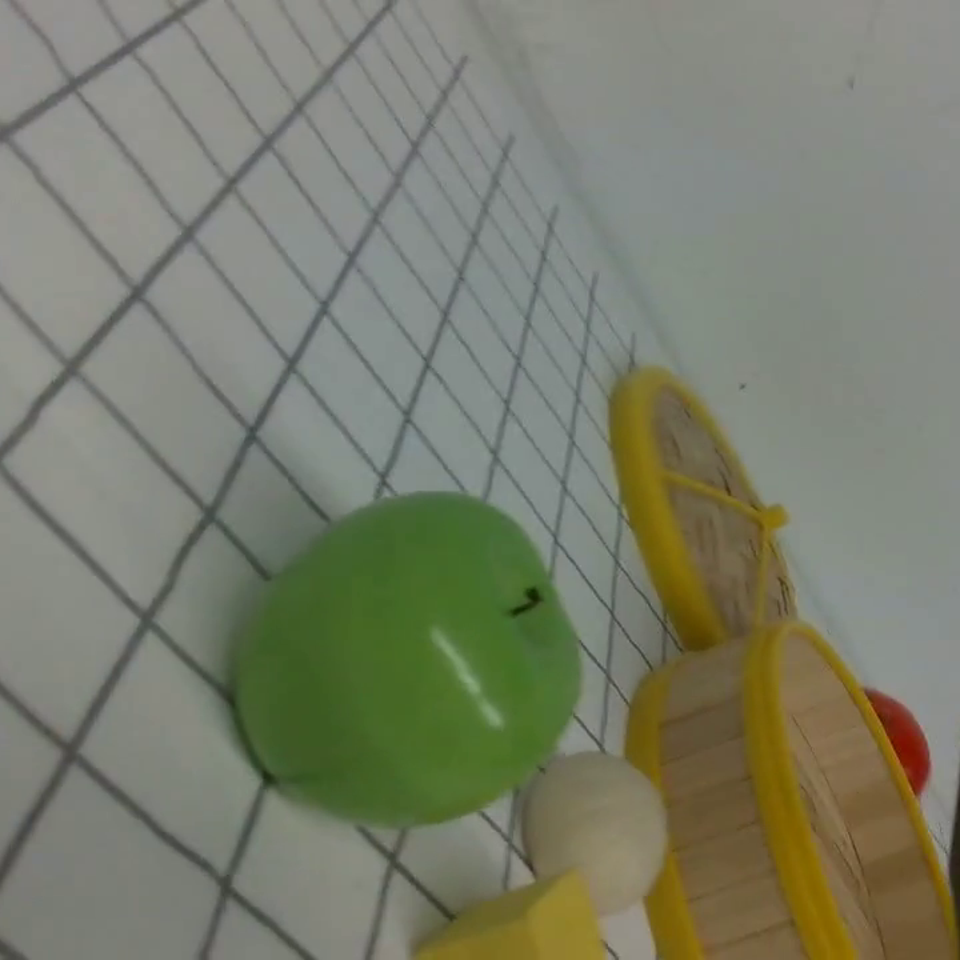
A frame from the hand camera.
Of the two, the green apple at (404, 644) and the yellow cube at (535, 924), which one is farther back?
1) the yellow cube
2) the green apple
1
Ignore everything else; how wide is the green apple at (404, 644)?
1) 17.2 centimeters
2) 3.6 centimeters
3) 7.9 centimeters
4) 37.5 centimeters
3
